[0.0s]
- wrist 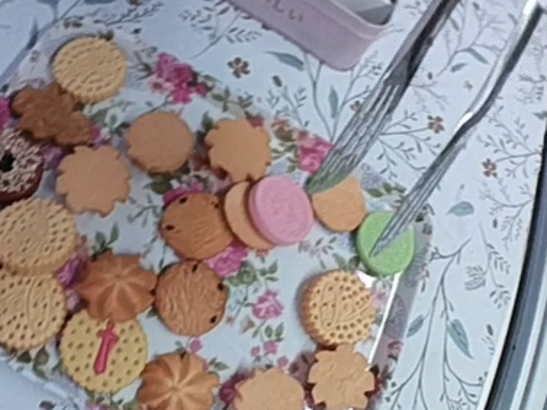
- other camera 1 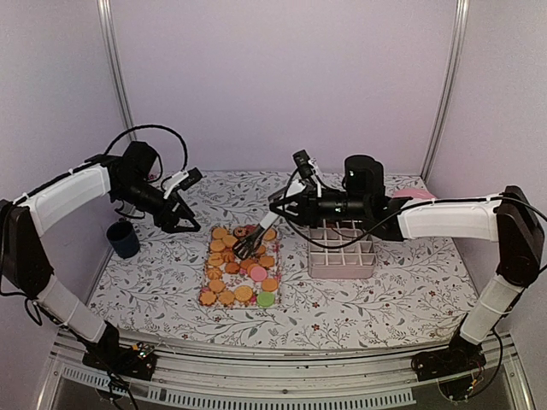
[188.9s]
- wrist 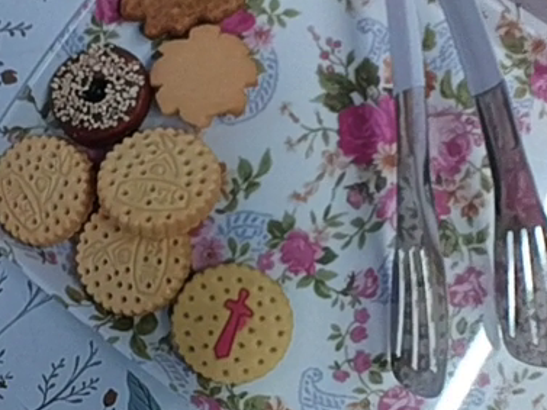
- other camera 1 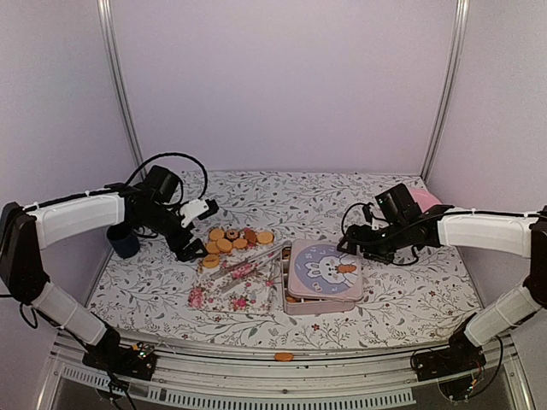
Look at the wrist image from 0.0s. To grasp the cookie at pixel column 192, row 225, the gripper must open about 1.4 inches.
